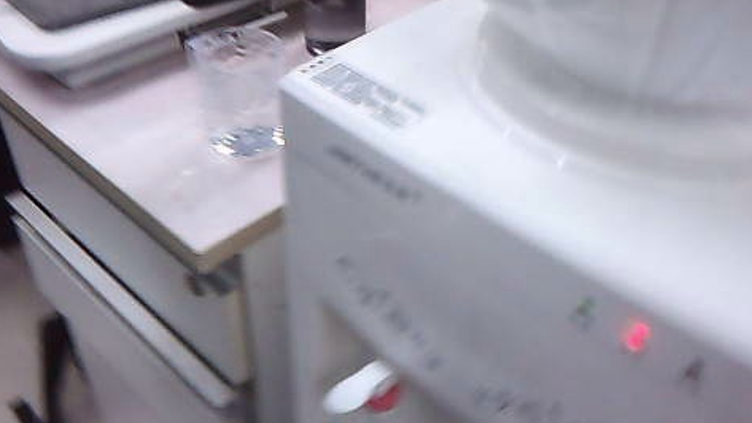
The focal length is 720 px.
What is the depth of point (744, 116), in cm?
34.3
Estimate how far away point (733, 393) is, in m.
0.279
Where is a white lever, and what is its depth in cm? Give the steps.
Pixel: (355, 390)
Edges: (328, 411), (388, 366)
Apparent span = √((388 − 328)² + (411 − 366)²) = 75 px
Real span ≈ 4.6 cm
Depth = focal length × real span ÷ apparent span = 720 × 4.6 ÷ 75 = 44.2 cm
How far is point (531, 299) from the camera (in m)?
0.329
